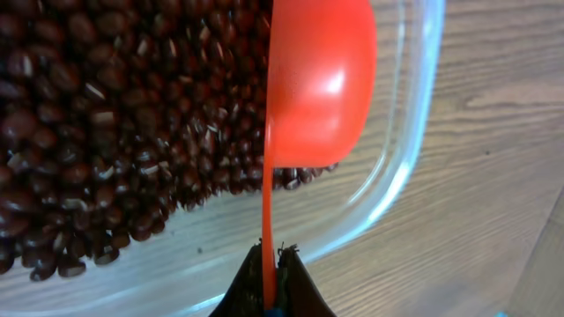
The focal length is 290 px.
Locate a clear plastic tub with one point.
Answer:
(387, 194)

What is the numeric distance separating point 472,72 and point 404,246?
166 mm

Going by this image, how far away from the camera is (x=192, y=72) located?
0.103 m

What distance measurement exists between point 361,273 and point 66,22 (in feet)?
0.889

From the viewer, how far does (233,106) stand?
11.4 cm

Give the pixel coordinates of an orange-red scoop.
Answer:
[318, 79]

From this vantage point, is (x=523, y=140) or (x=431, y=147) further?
(x=523, y=140)

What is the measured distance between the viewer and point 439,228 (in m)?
0.291

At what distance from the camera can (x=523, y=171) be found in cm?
31.4

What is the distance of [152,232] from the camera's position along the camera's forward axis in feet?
0.357

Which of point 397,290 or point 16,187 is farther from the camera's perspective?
point 397,290

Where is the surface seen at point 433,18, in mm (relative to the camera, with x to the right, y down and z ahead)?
(97, -88, 179)

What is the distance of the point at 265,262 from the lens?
78mm

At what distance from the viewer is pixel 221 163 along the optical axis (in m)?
0.121

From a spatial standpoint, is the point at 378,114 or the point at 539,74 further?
the point at 539,74

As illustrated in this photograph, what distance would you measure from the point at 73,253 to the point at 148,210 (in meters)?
0.026

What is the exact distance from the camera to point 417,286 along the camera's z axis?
1.057 feet

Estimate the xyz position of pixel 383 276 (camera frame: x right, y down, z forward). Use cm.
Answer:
(10.3, 11.8, 28.2)
